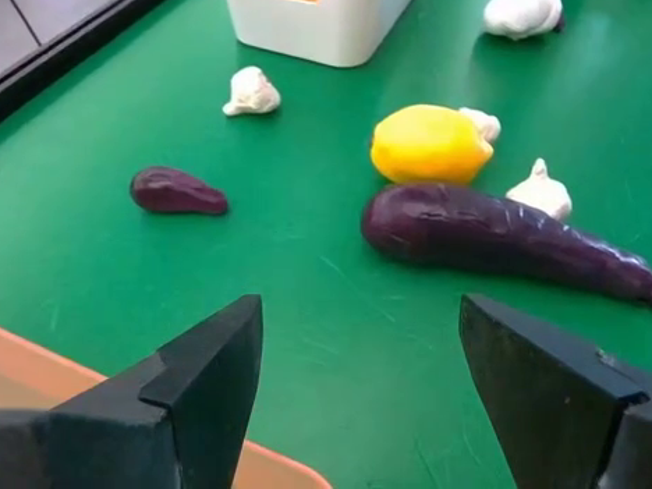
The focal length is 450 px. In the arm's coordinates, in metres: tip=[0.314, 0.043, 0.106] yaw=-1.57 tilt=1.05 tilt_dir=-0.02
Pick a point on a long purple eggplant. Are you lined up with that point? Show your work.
Long purple eggplant: at (499, 238)
Going straight down, the gripper lands at: (335, 457)
Error right in the picture ≈ 0.083 m
Error up in the picture ≈ 0.094 m
Picture right, in the arm's axes = (cos(yaw), sin(yaw)) = (cos(-1.57), sin(-1.57)) = (0.001, -1.000)
Picture up, in the arm's axes = (-sin(yaw), cos(yaw)) = (1.000, 0.001)
Move = error right × picture right + error up × picture up = 0.083 × (0.001, -1.000) + 0.094 × (1.000, 0.001) = (0.094, -0.083) m
New position = tip + move = (0.314, 0.043) + (0.094, -0.083) = (0.408, -0.040) m
Length of the move = √(0.094² + (-0.083)²) = 0.125 m
Lined up (within 0.02 m)? 0.125 ≥ 0.02, so no
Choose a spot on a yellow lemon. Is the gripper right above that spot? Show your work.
Yellow lemon: at (431, 145)
Going straight down, the gripper lands at: (335, 457)
Error right in the picture ≈ 0.056 m
Error up in the picture ≈ 0.157 m
Picture right, in the arm's axes = (cos(yaw), sin(yaw)) = (cos(-1.57), sin(-1.57)) = (0.001, -1.000)
Picture up, in the arm's axes = (-sin(yaw), cos(yaw)) = (1.000, 0.001)
Move = error right × picture right + error up × picture up = 0.056 × (0.001, -1.000) + 0.157 × (1.000, 0.001) = (0.157, -0.056) m
New position = tip + move = (0.314, 0.043) + (0.157, -0.056) = (0.471, -0.013) m
Length of the move = √(0.157² + (-0.056)²) = 0.167 m
Lined up (within 0.02 m)? 0.167 ≥ 0.02, so no
